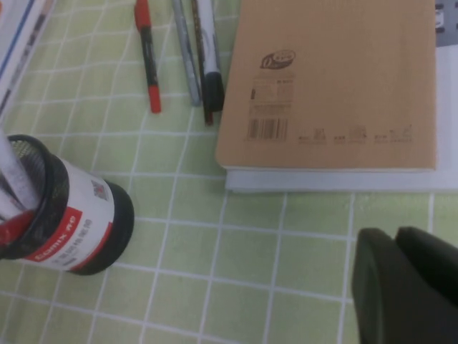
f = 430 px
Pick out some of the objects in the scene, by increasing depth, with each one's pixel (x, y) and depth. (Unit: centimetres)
white notebook: [445, 177], 26.1 cm
brown notebook: [313, 84], 31.0 cm
black mesh pen holder: [82, 222], 31.3 cm
white pen: [13, 172], 31.3 cm
dark brown pencil: [208, 115], 36.9 cm
white pen: [215, 92], 37.1 cm
gray pen: [184, 39], 41.4 cm
red pen: [143, 23], 43.8 cm
white notebook: [20, 66], 50.7 cm

